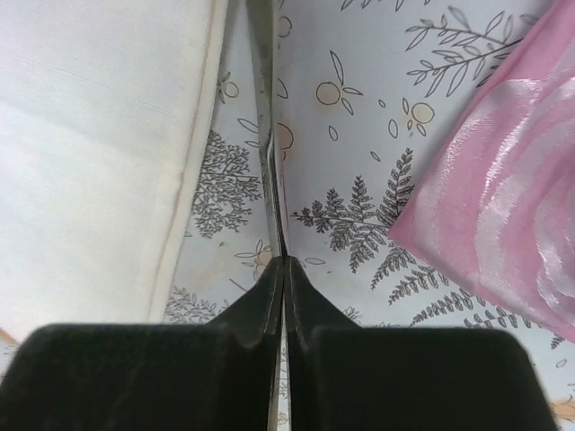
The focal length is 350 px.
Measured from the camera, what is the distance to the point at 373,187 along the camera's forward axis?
14.0cm

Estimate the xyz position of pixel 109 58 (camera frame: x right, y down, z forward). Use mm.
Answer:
(-66, -59, 129)

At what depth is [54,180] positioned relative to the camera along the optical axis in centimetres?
16.1

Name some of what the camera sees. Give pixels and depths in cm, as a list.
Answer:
- knife (263, 135): 13.6 cm

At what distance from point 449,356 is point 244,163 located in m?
0.122

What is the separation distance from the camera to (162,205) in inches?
6.21

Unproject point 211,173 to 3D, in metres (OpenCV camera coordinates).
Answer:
(-0.032, -0.019, 0.149)

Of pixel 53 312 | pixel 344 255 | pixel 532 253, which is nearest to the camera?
pixel 532 253

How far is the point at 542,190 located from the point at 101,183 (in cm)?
17.5

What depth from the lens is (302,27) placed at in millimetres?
116

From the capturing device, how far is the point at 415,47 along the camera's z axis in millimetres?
113

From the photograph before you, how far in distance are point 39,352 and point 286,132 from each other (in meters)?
0.114

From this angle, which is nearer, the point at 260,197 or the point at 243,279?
the point at 260,197

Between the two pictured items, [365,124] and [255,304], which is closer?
[255,304]

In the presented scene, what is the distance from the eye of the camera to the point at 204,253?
17.2 cm

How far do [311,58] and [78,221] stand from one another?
134 mm

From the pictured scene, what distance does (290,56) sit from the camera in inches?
4.75

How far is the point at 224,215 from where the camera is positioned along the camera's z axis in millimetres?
159
